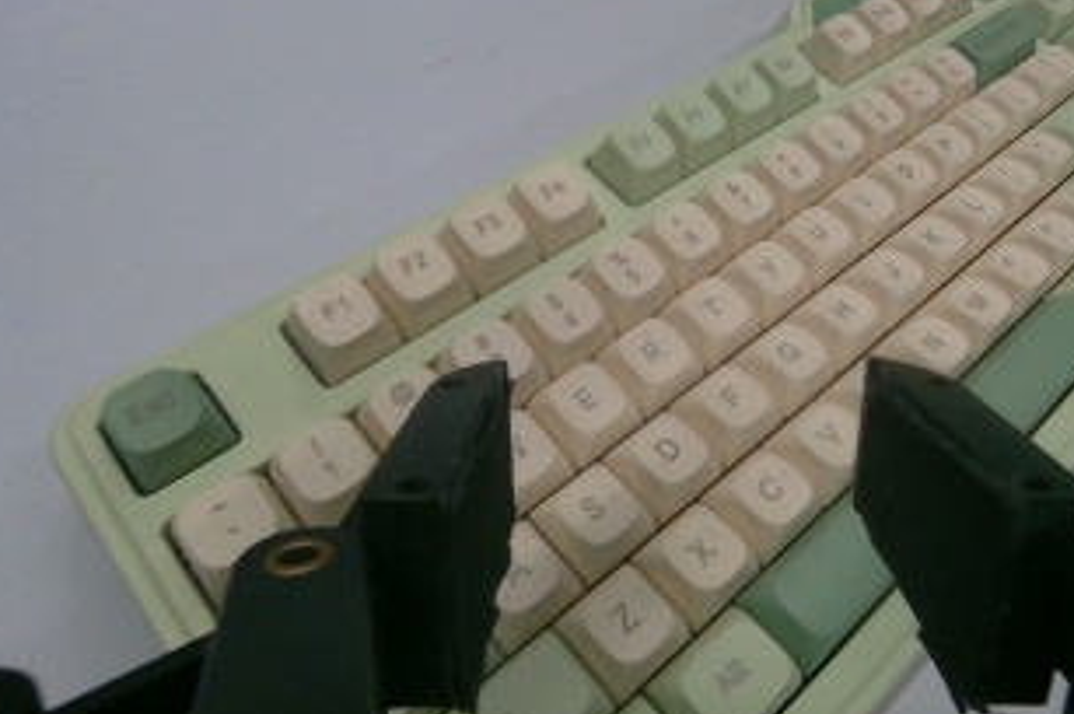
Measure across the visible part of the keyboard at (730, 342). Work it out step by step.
Real size ≈ 13.8 cm
Endpoints: (610, 126), (912, 667)
Apparent size = sqrt((912 - 610)^2 + (667 - 126)^2) = 620 px
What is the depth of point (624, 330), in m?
0.169
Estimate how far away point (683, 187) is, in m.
0.197
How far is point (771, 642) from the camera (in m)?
0.132
